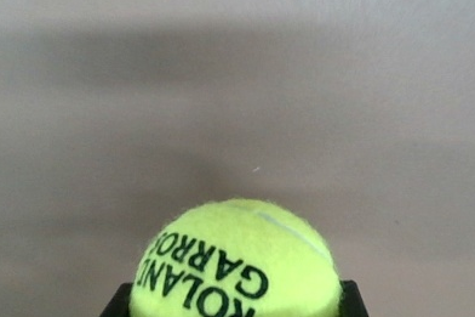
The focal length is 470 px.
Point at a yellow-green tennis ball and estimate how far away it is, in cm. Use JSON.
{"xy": [235, 299], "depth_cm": 12.0}
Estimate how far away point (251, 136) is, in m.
0.25
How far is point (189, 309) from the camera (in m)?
0.12
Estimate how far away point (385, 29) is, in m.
0.23
